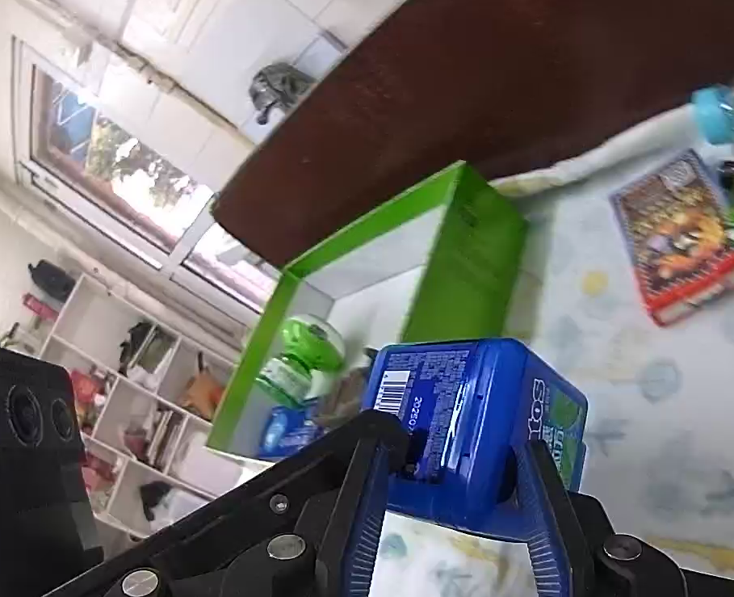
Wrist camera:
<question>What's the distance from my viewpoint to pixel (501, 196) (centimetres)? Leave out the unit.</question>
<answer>31.4</answer>
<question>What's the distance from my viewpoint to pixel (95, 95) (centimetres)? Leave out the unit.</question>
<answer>123.3</answer>
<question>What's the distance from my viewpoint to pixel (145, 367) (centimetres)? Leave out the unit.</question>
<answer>215.8</answer>
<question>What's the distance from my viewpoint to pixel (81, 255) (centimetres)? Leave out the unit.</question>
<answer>206.4</answer>
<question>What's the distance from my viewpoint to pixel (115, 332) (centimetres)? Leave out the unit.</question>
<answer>211.9</answer>
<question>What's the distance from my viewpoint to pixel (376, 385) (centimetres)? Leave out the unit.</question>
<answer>15.7</answer>
